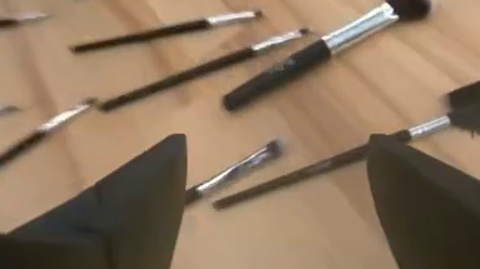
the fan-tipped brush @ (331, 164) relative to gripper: 34 millimetres right, 55 millimetres down, 82 millimetres forward
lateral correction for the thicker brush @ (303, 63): right
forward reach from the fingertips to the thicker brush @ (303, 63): 130 millimetres
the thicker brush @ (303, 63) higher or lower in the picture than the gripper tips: higher
